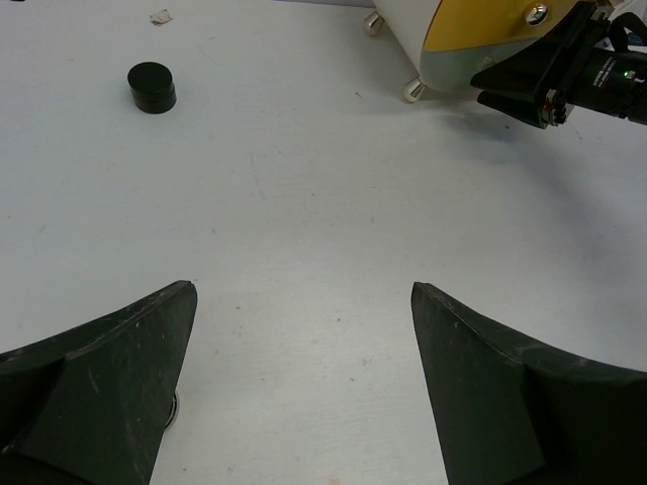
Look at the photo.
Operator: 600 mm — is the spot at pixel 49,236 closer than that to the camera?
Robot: Yes
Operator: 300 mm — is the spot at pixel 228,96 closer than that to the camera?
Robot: No
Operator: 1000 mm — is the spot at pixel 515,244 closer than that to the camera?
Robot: Yes
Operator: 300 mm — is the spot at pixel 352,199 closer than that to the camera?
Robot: No
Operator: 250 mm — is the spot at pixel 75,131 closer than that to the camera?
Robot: No
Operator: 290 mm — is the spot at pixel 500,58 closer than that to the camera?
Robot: No
